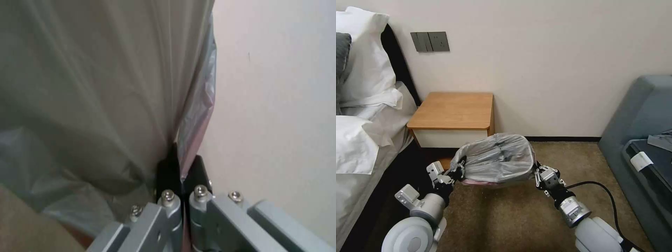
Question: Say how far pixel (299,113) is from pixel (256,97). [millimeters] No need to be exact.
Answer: approx. 120 millimetres

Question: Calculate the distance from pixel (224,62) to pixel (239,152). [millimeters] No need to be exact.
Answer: approx. 241 millimetres

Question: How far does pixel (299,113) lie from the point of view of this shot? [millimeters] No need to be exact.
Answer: approx. 507 millimetres

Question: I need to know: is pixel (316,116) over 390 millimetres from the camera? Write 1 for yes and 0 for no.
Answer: 1

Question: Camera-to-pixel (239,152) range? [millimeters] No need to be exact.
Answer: approx. 603 millimetres

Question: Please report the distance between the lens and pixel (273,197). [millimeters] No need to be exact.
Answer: approx. 579 millimetres

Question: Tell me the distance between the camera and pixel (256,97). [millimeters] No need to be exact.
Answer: approx. 549 millimetres

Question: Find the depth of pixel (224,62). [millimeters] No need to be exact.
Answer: approx. 573 millimetres

